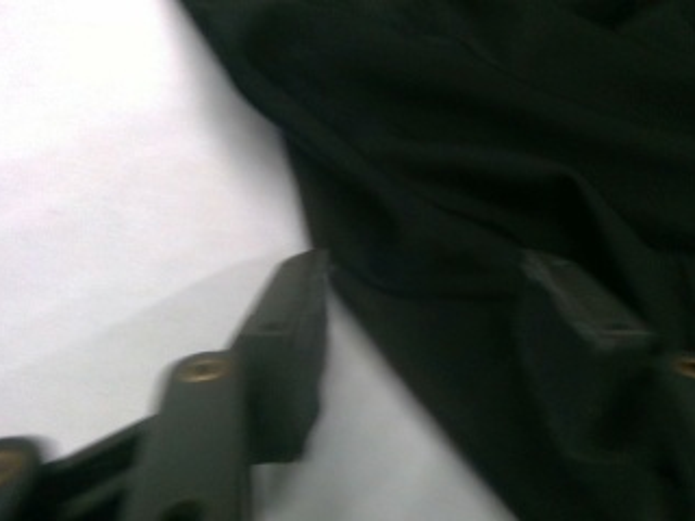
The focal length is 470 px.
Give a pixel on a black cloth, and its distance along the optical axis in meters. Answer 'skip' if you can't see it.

570,131, 0.16 meters

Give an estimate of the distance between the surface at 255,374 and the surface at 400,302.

0.04 meters

